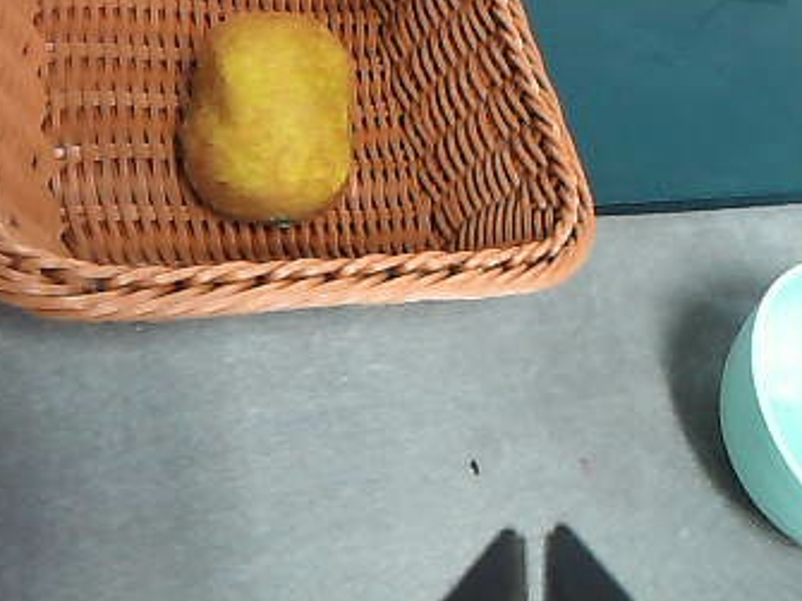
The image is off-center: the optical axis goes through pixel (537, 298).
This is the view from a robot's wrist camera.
Please state where the yellow-brown fruit is relative to the camera as three numbers (x, y, z) in inches, using axes x right, y up, z forward.
Answer:
-3.3, 2.2, 13.2
